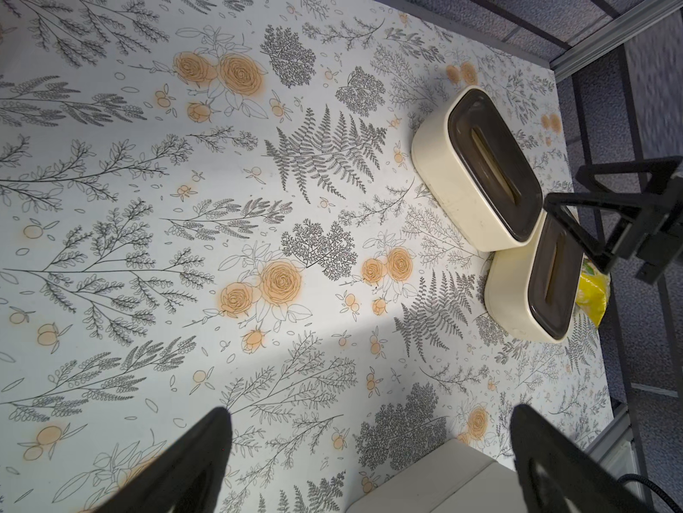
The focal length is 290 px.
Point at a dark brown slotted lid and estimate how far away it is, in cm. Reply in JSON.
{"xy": [483, 141], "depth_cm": 36.3}
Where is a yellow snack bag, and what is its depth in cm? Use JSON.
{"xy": [594, 282], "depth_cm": 51.1}
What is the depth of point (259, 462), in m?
0.26
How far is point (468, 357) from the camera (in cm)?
40.1
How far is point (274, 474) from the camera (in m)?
0.26
